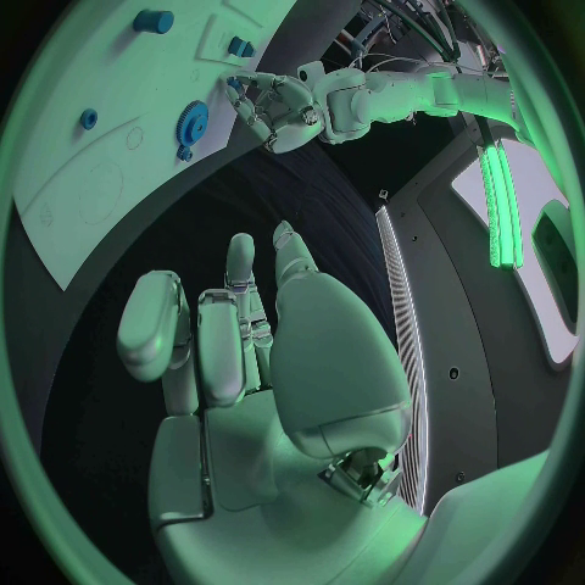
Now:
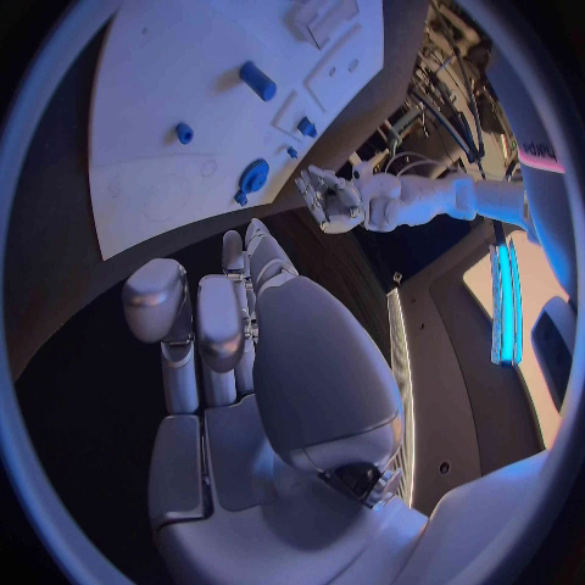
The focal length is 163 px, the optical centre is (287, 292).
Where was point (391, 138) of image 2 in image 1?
[356, 50]
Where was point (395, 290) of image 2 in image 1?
[383, 208]
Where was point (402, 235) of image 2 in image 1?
[382, 150]
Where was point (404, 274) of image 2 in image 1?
[390, 191]
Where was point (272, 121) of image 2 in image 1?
[194, 55]
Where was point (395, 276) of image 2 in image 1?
[381, 193]
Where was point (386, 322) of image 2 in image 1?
[379, 242]
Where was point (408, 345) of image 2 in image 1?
[403, 259]
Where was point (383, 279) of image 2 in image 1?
[369, 199]
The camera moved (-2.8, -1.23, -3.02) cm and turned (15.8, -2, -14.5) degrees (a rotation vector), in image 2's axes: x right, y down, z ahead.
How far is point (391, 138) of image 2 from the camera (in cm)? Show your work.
Match in image 1: (356, 50)
Lens distortion: too large to triangulate
Estimated depth ≈ 91.5 cm
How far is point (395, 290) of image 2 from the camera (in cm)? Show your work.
Match in image 1: (383, 208)
Lens distortion: too large to triangulate
Estimated depth ≈ 260.5 cm
